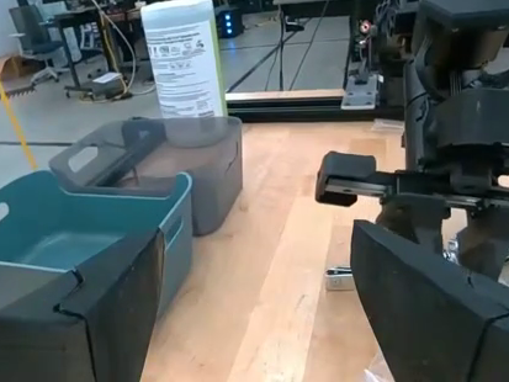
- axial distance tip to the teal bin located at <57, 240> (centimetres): 27.7
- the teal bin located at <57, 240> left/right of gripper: left
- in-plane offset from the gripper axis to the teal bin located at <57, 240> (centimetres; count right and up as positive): -18.5, -16.8
